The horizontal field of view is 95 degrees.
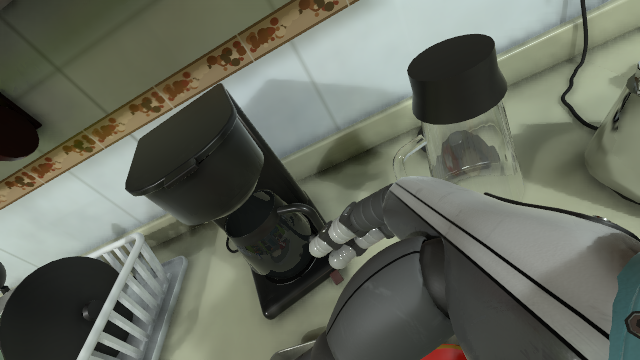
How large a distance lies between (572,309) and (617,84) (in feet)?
2.202

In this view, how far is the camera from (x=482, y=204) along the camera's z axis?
0.081m

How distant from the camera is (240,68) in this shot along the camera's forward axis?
1.859 feet

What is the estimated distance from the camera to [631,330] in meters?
0.039

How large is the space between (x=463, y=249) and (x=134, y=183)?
0.375 m

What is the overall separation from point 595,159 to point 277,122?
536mm

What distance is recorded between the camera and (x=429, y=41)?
22.18 inches

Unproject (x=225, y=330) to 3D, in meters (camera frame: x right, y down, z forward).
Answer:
(-0.170, 0.271, 0.527)

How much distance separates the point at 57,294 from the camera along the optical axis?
0.513 meters

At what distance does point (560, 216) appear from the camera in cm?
6.5

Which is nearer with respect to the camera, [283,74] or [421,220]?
[421,220]

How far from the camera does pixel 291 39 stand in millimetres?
541

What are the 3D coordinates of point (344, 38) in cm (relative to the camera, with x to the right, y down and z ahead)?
(4.6, -26.4, 54.8)

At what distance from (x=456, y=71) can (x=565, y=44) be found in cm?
43.8

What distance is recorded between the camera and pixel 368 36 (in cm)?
54.9

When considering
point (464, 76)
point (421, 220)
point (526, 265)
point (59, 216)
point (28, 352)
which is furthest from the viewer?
point (59, 216)

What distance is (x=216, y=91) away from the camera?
0.466 m

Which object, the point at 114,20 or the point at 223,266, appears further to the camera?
the point at 223,266

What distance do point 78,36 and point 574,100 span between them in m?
0.876

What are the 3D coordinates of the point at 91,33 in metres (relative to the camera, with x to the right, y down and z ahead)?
(-0.398, -0.255, 0.510)

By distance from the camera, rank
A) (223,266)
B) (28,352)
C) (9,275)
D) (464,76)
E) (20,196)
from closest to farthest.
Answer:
(464,76) < (28,352) < (223,266) < (20,196) < (9,275)

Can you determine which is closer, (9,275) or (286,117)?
(286,117)

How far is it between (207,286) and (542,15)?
853 mm
